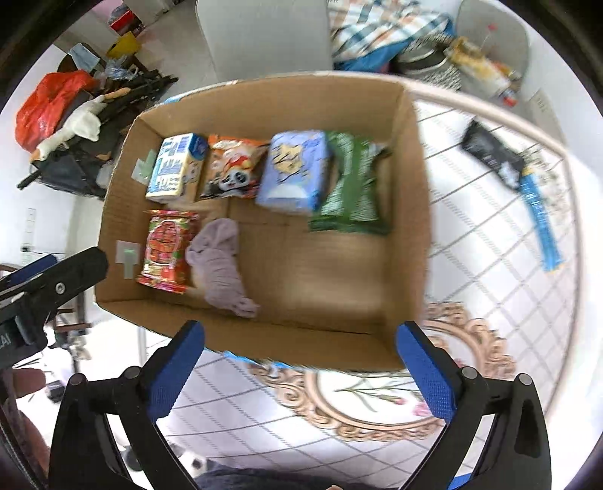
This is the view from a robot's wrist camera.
Query: In the actual world, the table seen at <486, 241> is how far from the spot at <325, 95> in centimeters? A rough figure will do.
Result: Around 27 cm.
Query: Check whether the table seen at <486, 241> lies at a greater depth than the spot at <113, 356>. Answer yes or no.
Result: No.
Query: please estimate depth for the spot at <227, 427>
Measure in centimeters. A rough figure will do.
Result: Around 27 cm.
Query: Is the spot at <435, 408> in front of the spot at <487, 236>, as seen from the camera? Answer yes or no.
Result: Yes.
Query: The spot at <305, 393> — depth in centimeters? A rough figure will do.
Result: Around 26 cm.
